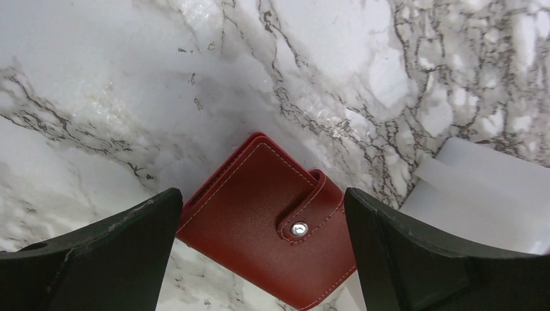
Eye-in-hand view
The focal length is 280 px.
(1) how far is the card holder seen at (262,223) away from the gripper tips
Measure in m. Return JSON.
Solution: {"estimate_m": 0.017}
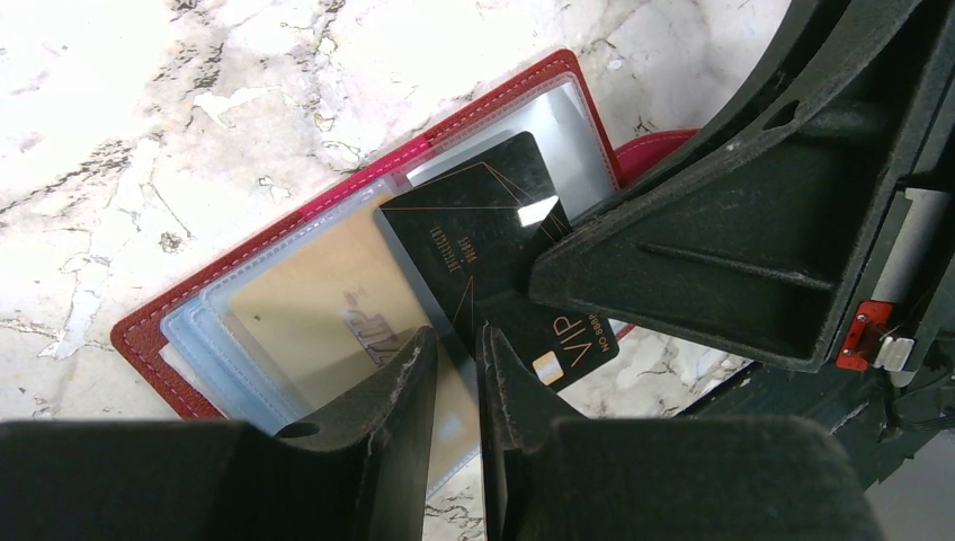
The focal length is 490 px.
(2) how far is the gold card seen at (327,315) away from the gripper tips
Measure in m. Return JSON.
Solution: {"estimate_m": 0.039}
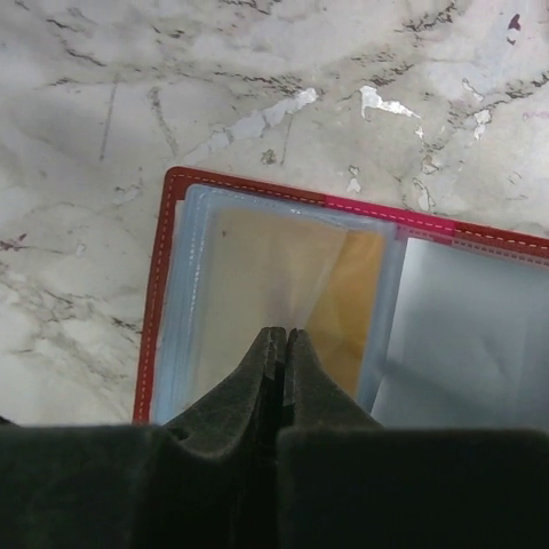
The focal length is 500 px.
(3) how far is the card holder seen at (490,336) away from the gripper tips
Measure in m. Return JSON.
Solution: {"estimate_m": 0.059}
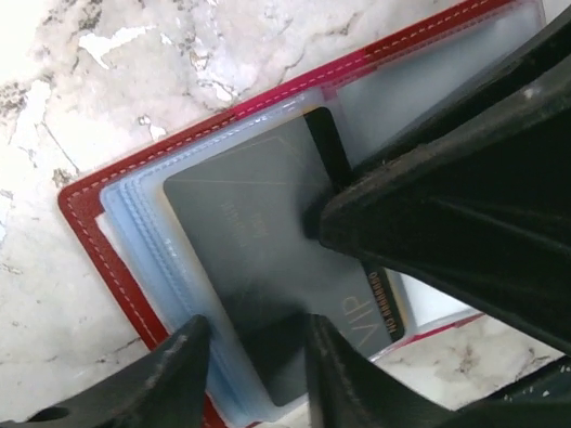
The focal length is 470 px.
(4) how far is the card holder seen at (380,87) away from the gripper tips
Measure in m. Return JSON.
Solution: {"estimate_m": 0.085}
